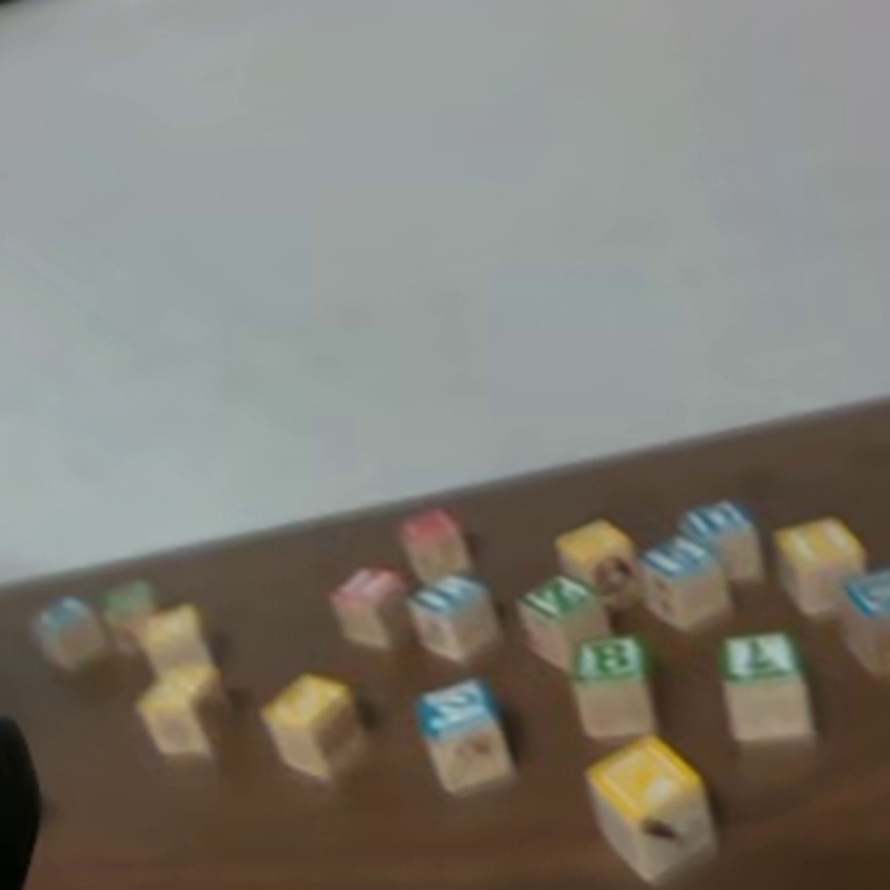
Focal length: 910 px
Which of the blue-edged cube at (463, 723) or the pale block at (821, 555) sits with a smaller gap to the image's lower border? Return JSON.

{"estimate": "the blue-edged cube"}

The yellow lettered cube at (647, 793) lands on which side, right or left, if the image is flipped side-to-side? Return JSON.

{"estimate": "left"}

If a marble started at the yellow lettered cube at (647, 793) and rolled straight toward the left edge of the photo, would it cross the photo's centre line? Return JSON.

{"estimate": "yes"}

After rotating the photo 90 degrees clockwise, is the blue-edged cube at (463, 723) higher or lower than the pale block at (821, 555)? Return JSON.

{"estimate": "higher"}

If the image is read out row by row starting from the top, is the yellow lettered cube at (647, 793) reached before the pale block at (821, 555)? Return JSON.

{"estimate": "no"}

From the camera's view, which side of the blue-edged cube at (463, 723) should you push, right or left, to slide it away from the pale block at (821, 555)? Return JSON.

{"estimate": "right"}

